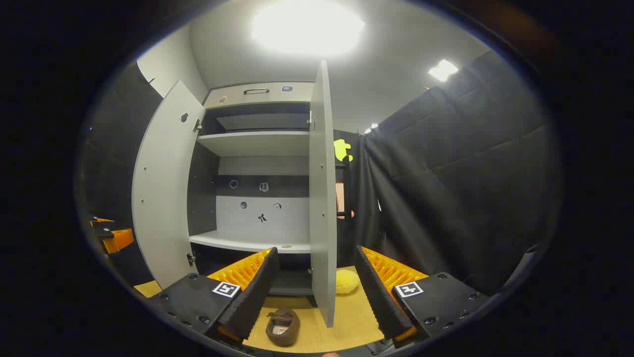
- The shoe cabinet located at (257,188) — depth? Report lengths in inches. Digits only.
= 29.2
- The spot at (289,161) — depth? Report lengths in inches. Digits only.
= 31.1
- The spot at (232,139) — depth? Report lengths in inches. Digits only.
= 21.6
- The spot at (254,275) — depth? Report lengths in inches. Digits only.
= 3.6
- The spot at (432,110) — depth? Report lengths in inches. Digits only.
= 28.9
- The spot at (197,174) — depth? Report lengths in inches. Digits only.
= 20.6
